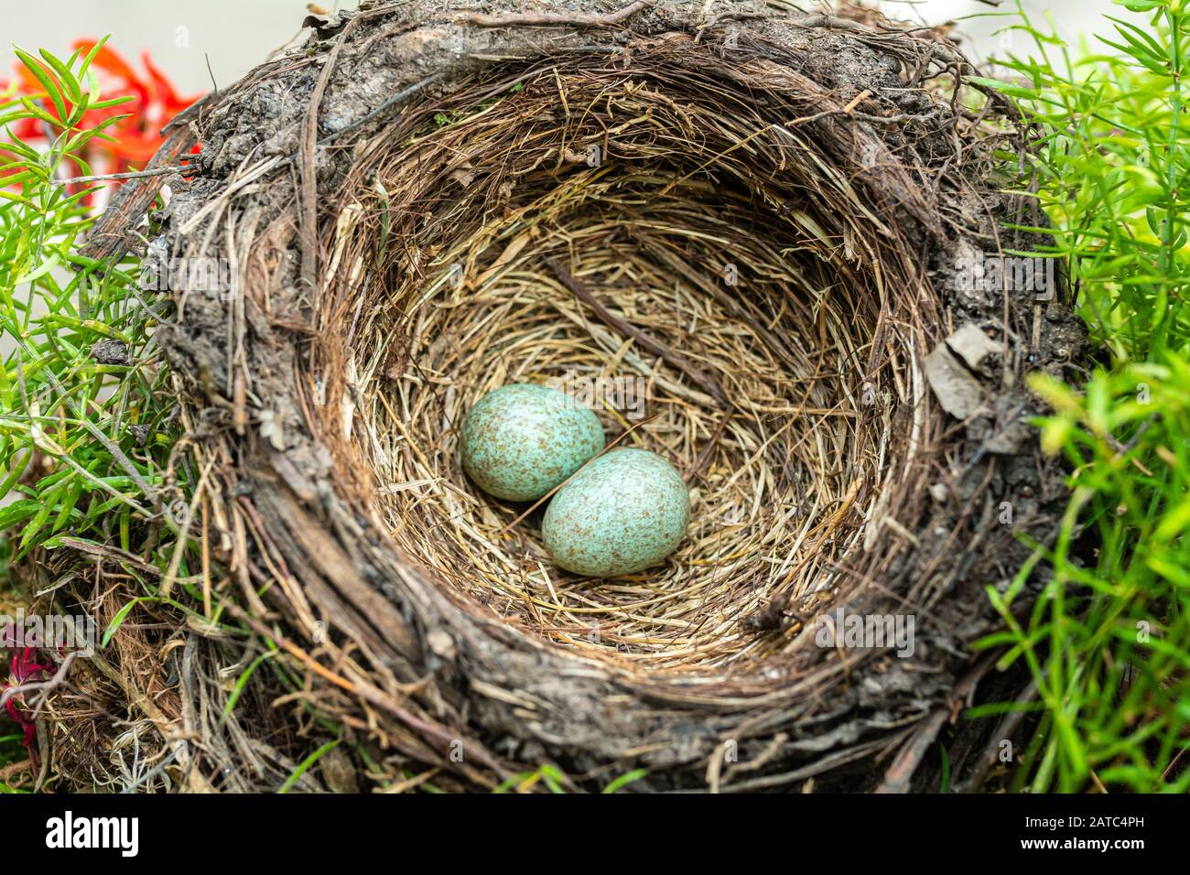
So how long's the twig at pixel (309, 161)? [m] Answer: Approx. 0.045 m.
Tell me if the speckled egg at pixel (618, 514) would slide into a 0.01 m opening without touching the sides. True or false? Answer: False.
